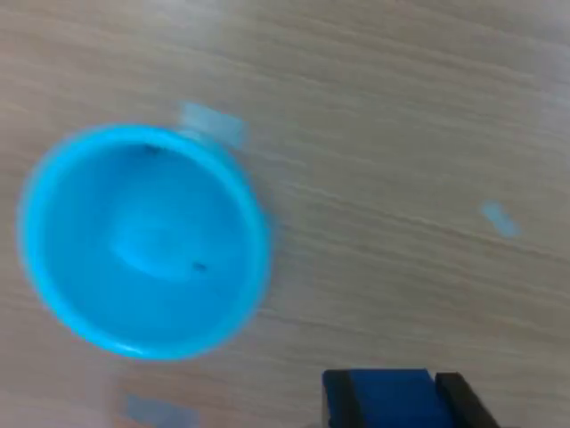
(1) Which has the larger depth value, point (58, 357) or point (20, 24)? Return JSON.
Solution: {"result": "point (58, 357)"}
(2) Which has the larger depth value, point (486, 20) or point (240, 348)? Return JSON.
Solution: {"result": "point (240, 348)"}
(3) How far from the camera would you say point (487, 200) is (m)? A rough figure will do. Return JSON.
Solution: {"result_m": 0.29}
